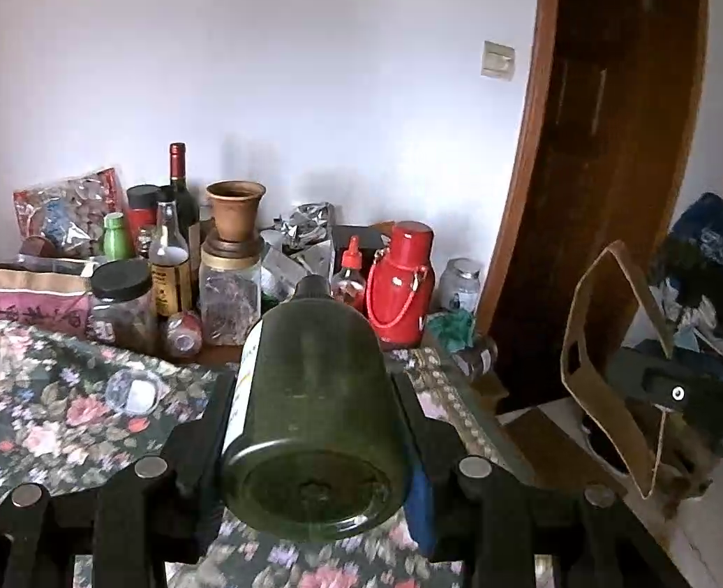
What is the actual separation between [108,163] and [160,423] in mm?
541

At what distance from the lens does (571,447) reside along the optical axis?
876mm

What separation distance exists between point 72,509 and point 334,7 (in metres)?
0.87

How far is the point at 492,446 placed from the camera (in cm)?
53.3

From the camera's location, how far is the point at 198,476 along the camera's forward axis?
0.07m

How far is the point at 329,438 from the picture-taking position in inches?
3.25

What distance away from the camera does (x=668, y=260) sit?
1.30 meters

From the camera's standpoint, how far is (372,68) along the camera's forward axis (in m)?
0.79

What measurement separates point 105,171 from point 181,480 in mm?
843

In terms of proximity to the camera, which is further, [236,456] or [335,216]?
[335,216]

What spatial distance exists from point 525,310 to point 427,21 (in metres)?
1.56

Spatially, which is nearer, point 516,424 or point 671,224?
point 516,424

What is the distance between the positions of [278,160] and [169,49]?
319 mm

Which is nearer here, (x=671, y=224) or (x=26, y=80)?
(x=26, y=80)

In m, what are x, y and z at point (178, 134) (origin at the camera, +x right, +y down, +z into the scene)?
(-0.350, -0.310, 0.735)

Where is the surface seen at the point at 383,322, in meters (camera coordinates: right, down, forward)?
(0.034, 0.045, 0.667)

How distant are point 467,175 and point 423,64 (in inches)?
11.42

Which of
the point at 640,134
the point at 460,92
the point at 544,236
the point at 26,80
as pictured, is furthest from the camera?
the point at 544,236

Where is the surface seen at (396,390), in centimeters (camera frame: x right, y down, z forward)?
(1.0, 2.5, 11.1)

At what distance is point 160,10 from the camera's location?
59.8 centimetres

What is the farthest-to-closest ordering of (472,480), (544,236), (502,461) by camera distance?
(544,236) → (502,461) → (472,480)

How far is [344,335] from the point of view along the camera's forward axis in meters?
0.11

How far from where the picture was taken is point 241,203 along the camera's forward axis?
55.7 centimetres
